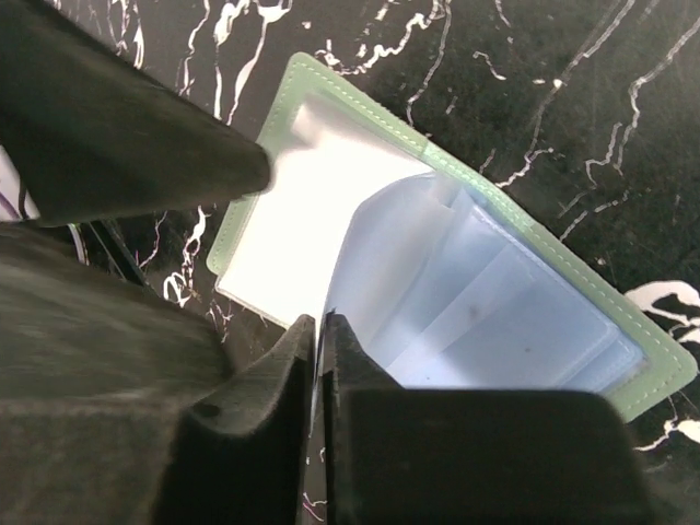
Could you work out how far sideways the hand needs to shift to line up with the green cover located at column 668, row 371?
A) 3.8 in to the right
B) 3.8 in to the left
=> A)
